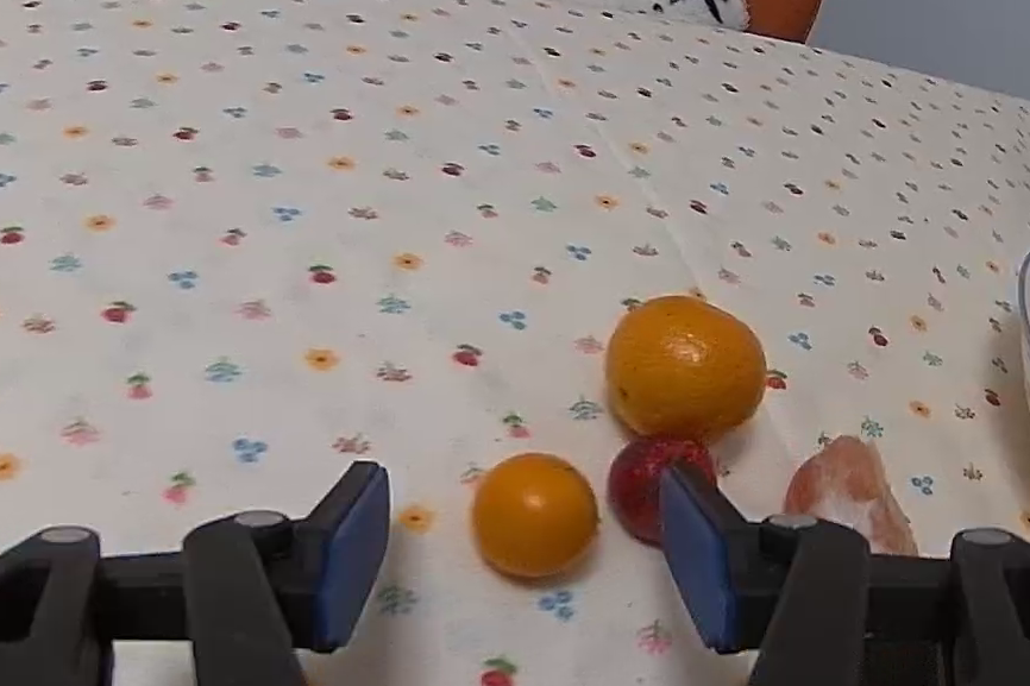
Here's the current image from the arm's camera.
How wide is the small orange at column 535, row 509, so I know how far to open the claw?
My estimate is 2.4 cm.
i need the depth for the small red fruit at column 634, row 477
18.4 cm or so.
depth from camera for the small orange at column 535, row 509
Around 16.6 cm.
